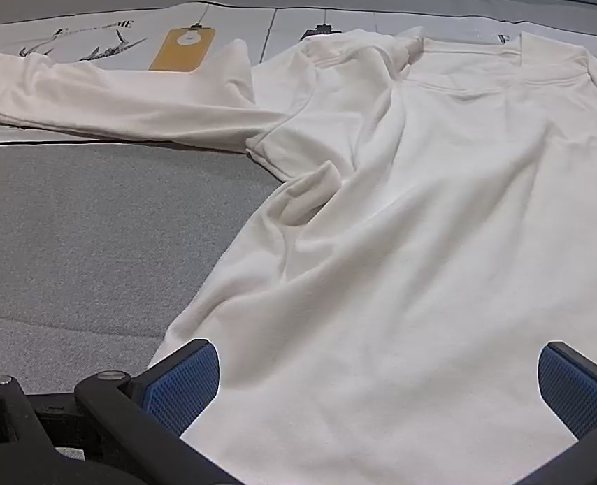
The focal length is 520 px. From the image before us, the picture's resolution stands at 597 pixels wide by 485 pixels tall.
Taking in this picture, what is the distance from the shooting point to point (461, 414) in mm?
265

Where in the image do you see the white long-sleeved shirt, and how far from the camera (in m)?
[436, 199], 0.353 m

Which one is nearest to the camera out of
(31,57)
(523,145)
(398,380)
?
(398,380)

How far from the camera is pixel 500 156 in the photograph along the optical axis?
407mm

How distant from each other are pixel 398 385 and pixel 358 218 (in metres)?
0.115

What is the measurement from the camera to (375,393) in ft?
0.903

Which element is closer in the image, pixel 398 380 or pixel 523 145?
pixel 398 380

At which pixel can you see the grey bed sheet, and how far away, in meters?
[8, 243], 0.369 meters

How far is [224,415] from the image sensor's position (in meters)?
0.270

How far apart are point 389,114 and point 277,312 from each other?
0.749 feet

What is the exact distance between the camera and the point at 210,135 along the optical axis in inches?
17.15

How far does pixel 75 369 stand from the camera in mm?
297

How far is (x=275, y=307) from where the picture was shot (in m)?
0.305

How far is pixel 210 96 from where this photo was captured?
0.482 m

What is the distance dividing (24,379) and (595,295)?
0.384m

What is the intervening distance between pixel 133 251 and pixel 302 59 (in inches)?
10.97

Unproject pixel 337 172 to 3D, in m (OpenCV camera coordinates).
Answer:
(0.028, -0.050, 0.368)

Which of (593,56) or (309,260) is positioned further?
(593,56)

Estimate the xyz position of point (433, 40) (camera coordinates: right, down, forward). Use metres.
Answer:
(0.163, -0.254, 0.599)
